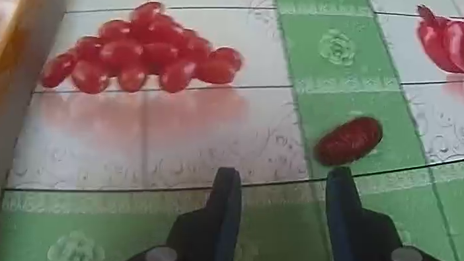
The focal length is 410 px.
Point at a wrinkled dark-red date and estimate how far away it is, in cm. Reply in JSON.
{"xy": [355, 139], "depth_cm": 16.4}
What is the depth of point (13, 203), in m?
0.132
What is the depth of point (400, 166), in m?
0.177
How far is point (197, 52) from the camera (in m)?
0.191
